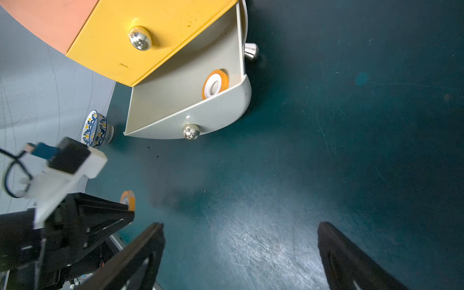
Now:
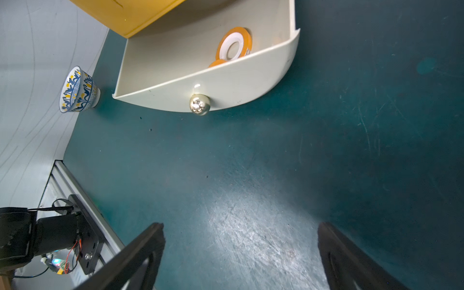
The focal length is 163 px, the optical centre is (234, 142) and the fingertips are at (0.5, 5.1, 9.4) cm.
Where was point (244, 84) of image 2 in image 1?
[222, 112]
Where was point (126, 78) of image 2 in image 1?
[134, 117]
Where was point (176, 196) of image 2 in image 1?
[182, 212]
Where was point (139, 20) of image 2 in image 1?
[139, 74]
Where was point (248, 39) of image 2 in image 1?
[224, 77]
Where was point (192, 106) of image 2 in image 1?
[185, 134]
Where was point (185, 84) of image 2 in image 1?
[178, 118]
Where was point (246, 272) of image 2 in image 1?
[243, 270]
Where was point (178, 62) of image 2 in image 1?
[174, 98]
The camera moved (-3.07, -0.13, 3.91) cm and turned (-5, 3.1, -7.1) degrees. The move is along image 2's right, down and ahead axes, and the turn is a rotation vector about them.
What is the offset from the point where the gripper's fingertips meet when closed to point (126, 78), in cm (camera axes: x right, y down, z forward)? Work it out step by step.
Same point in image 1: (134, 117)
Lens distortion: small, but non-square pixels can throw off triangulation
Depth: about 21.5 cm
Right of the camera: about -14.2 cm
Down from the camera: about -7.9 cm
From the fingertips = (right, down, depth) - fingertips = (-14.2, -7.9, 21.5) - (0.5, 5.1, 9.4) = (-14.7, -13.0, 12.1) cm
Between the fingers? no
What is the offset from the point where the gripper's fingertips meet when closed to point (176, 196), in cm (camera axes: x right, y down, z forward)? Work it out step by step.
Same point in image 1: (182, 212)
Lens distortion: small
Without the rotation = (182, 212) rotated by (5, -3.1, 7.1) degrees = (167, 190)
Shift in x = 167 - 176 = -9 px, too small to triangulate
Depth: about 25.0 cm
Right of the camera: about -8.9 cm
Down from the camera: about 7.7 cm
From the fingertips = (right, down, depth) - fingertips = (-8.9, 7.7, 25.0) - (0.5, 5.1, 9.4) = (-9.4, 2.6, 15.6) cm
Between the fingers? no
